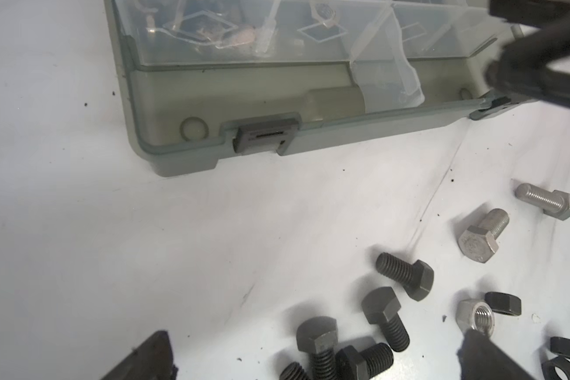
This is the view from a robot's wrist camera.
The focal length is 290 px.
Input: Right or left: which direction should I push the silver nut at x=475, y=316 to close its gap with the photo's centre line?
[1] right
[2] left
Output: 2
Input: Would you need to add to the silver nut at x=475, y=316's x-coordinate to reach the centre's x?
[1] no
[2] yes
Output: 1
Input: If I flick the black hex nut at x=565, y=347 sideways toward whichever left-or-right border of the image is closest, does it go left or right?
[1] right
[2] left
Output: 1
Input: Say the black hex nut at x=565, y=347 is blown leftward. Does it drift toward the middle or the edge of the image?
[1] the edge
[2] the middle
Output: 2
